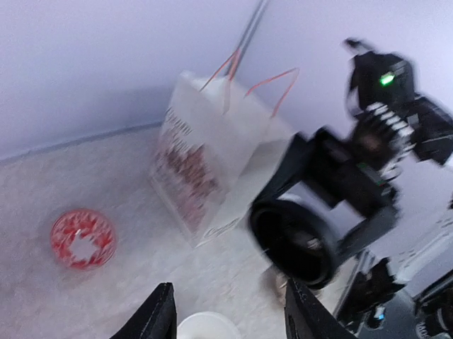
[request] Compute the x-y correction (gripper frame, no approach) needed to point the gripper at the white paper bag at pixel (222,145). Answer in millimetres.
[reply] left by 7; down by 46
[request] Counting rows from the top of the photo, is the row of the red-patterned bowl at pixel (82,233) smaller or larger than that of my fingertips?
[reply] smaller
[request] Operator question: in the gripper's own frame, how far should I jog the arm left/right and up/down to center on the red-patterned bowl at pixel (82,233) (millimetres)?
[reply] left by 257; down by 183
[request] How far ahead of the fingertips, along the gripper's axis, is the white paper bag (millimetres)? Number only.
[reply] 297
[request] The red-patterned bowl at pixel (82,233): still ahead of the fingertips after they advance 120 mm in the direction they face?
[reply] yes
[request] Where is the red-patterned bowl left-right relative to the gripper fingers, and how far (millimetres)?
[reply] left by 257
